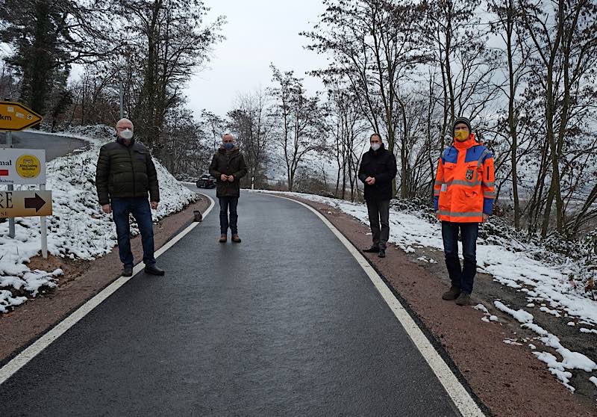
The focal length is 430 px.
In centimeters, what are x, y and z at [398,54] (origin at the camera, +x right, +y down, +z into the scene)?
(469, -722, 2028)

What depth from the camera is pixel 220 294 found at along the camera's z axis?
199 inches

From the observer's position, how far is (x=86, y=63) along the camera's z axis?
24156 millimetres

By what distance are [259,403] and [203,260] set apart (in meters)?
4.19

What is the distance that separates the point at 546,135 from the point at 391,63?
8.07 m

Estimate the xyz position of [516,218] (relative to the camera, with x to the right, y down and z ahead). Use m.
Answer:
(8.60, 0.40, 17.03)

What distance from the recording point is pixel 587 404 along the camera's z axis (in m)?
2.87

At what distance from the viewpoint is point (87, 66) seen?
2662 centimetres

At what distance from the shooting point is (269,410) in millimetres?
2691

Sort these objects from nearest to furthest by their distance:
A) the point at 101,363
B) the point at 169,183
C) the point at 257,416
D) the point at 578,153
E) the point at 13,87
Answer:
the point at 257,416
the point at 101,363
the point at 578,153
the point at 169,183
the point at 13,87

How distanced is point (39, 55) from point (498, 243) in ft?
88.6

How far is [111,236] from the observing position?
26.4ft

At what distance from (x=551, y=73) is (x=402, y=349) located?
14.0 m

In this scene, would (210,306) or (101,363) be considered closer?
(101,363)

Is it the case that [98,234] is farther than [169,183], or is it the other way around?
[169,183]

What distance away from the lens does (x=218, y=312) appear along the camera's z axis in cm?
447

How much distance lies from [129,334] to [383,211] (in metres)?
4.77

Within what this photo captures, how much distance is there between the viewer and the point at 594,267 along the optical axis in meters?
6.44

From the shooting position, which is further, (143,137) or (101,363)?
(143,137)

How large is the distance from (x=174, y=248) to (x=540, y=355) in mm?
5856

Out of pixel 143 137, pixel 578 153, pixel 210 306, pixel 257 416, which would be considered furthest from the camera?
pixel 143 137

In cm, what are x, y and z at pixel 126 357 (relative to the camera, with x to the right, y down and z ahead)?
(-136, 118, 341)

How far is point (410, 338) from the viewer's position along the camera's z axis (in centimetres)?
384
